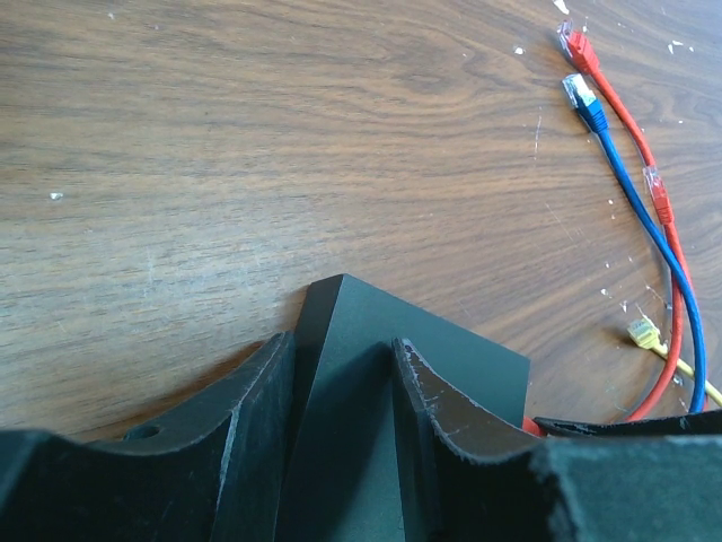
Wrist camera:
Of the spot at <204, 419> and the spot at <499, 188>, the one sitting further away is the spot at <499, 188>.
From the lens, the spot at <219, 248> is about 5.9 inches away.
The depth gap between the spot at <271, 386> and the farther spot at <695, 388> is 8.1 inches.
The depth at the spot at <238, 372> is 4.3 inches.
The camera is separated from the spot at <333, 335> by 5.8 inches.
